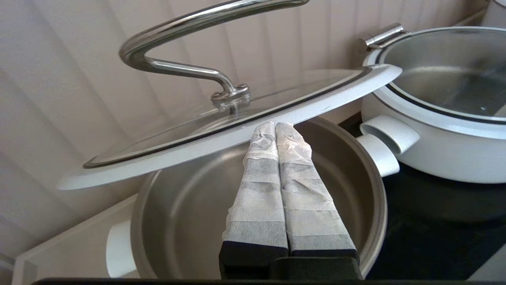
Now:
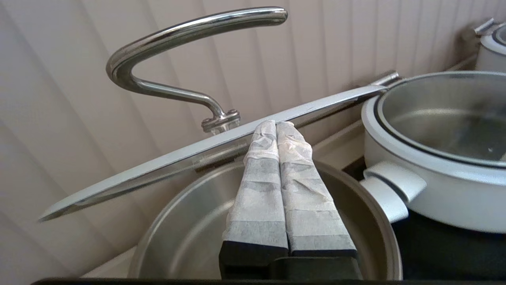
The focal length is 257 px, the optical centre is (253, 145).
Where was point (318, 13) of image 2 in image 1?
out of view
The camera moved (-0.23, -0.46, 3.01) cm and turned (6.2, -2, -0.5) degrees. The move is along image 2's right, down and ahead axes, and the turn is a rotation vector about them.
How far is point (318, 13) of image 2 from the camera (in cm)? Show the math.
In image 1: out of view, so can't triangulate
Depth ≈ 41.4 cm
